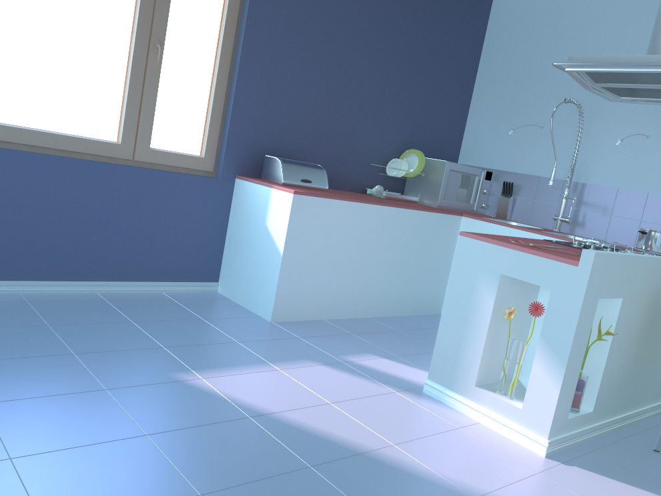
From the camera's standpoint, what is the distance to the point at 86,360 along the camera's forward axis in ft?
7.68

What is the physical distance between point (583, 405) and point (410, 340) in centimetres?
117

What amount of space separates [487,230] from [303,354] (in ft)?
5.98

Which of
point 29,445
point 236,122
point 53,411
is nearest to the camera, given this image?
point 29,445

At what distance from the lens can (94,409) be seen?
6.44 feet

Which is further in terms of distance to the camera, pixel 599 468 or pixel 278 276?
pixel 278 276

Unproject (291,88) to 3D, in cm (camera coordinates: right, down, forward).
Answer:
(-25, -102, 379)

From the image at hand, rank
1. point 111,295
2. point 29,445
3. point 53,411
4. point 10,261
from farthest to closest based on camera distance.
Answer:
point 111,295, point 10,261, point 53,411, point 29,445

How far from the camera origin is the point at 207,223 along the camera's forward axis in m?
3.62

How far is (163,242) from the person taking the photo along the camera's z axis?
3.46 m

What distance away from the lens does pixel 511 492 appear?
1945 millimetres

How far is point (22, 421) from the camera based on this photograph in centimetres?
180

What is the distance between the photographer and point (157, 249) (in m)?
3.44

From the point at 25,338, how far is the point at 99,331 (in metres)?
0.33

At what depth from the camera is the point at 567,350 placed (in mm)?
2226

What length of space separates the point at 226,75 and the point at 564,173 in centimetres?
250

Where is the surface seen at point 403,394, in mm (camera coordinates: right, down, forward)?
(323, 647, 2631)

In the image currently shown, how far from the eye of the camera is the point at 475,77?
4.93m

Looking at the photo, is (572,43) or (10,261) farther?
(572,43)

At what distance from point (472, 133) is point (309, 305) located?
92.0 inches

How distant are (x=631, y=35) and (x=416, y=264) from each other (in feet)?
6.93

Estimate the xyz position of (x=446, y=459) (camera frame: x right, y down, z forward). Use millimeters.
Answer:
(407, 742, 2093)

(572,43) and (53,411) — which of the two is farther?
(572,43)
